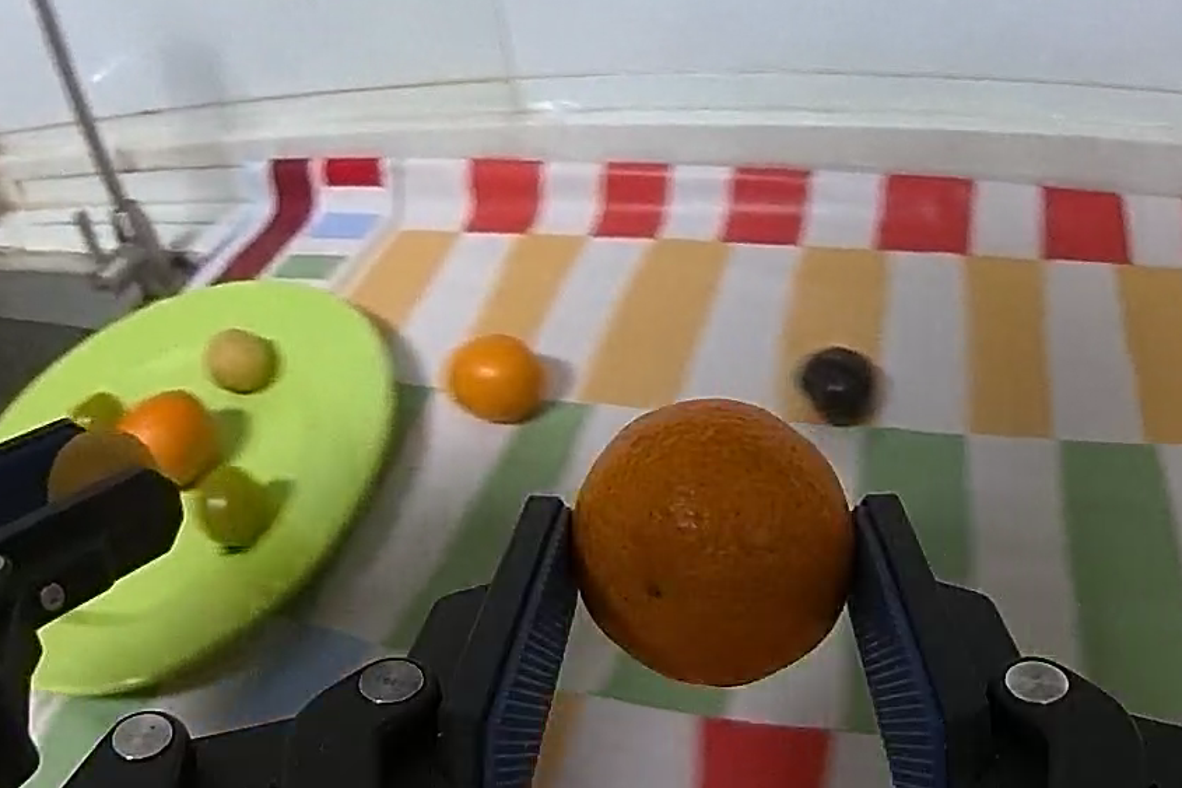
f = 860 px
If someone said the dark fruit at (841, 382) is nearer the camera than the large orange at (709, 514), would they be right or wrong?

wrong

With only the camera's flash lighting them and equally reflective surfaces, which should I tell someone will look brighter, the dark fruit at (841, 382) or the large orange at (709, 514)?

the large orange

